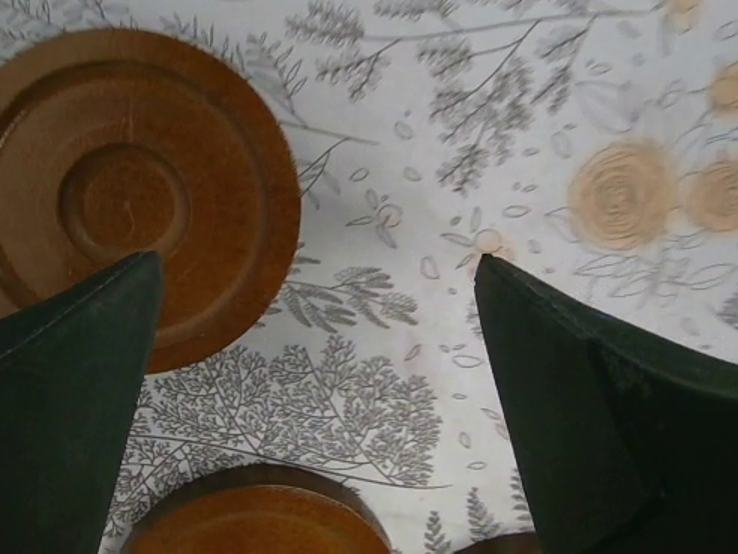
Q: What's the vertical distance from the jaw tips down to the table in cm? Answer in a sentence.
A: The tips are 5.2 cm up.
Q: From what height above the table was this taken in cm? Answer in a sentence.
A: It's 19.6 cm up.
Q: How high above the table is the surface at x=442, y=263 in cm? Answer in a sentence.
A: It's 0.0 cm up.
